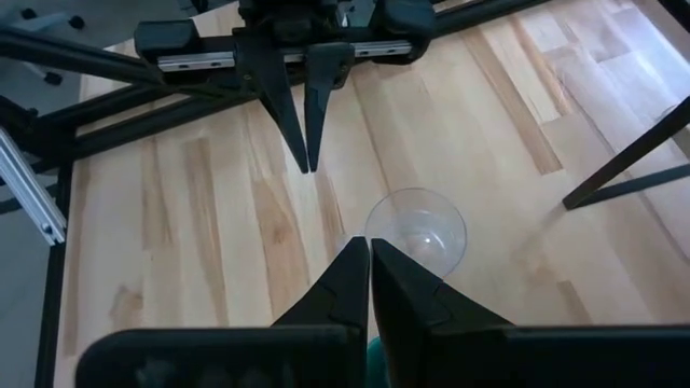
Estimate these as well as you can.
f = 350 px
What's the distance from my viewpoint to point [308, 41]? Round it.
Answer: 23 cm
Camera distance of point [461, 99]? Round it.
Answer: 39 cm
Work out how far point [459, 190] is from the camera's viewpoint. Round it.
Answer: 35 cm
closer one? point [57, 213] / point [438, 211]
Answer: Point [438, 211]
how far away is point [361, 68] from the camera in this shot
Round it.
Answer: 43 cm
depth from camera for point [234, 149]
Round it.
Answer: 42 cm
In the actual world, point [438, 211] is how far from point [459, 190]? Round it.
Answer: 3 cm
